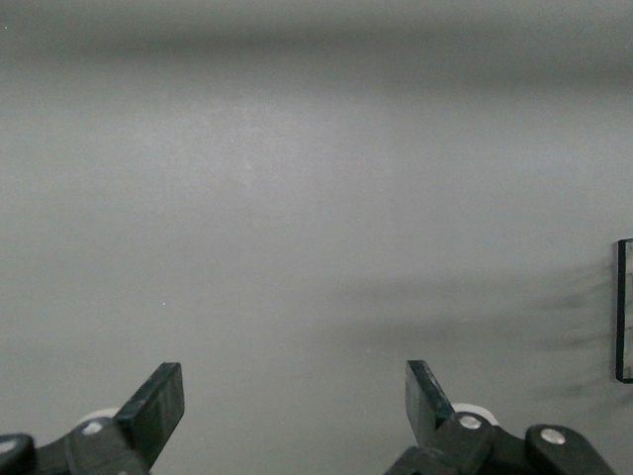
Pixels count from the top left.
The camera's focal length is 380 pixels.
Q1. Point (533, 179) is how far from the camera?
A1. 22.4 inches

Q2. Which of the two, point (29, 444) or point (104, 207), is further from the camera?
A2. point (104, 207)

Q3. Estimate how far from the lens point (414, 151) is.
A3. 22.3 inches

Q4. Distance of point (477, 218) from the lens?
A4. 22.7 inches

